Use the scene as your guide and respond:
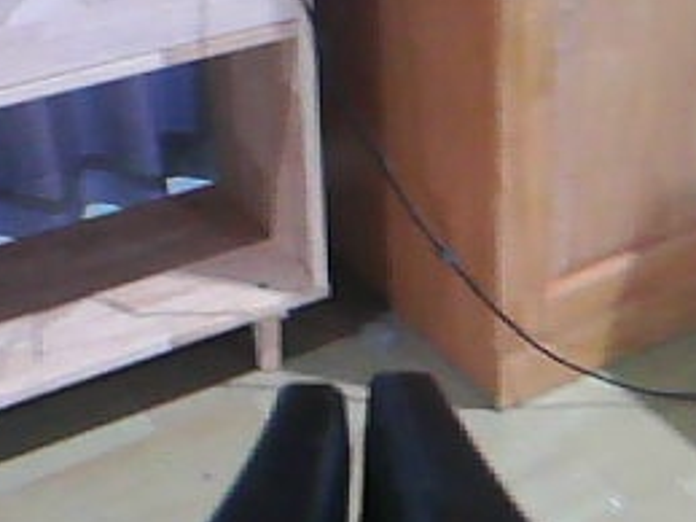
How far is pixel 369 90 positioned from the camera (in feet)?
5.11

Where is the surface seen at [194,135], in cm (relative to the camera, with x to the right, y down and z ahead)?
(-21.0, -17.1, 181.0)

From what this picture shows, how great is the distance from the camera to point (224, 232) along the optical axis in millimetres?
1663

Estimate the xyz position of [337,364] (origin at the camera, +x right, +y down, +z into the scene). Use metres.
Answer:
(-0.013, 0.124, 1.619)

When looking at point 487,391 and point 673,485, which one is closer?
point 673,485

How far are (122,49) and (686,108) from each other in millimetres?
625

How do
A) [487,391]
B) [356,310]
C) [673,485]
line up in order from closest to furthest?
[673,485] → [487,391] → [356,310]

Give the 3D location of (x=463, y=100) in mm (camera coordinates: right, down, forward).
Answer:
(122, -168, 1389)

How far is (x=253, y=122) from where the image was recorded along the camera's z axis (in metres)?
1.58

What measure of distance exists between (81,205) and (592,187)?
721mm

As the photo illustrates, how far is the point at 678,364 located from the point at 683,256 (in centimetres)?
12.9

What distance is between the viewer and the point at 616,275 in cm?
153.6

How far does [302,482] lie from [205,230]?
62.40 inches

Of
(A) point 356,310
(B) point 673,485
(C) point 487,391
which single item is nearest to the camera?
(B) point 673,485

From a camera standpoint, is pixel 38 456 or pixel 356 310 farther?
pixel 356 310

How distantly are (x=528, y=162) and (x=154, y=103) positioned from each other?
0.60 metres

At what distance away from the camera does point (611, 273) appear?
1.53 m

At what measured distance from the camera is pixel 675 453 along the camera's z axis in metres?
1.48

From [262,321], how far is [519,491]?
36.1 cm

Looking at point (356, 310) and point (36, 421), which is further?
point (356, 310)

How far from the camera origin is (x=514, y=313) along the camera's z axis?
1.48m

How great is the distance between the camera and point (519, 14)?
1.28 meters

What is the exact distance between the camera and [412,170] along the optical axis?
5.044 ft
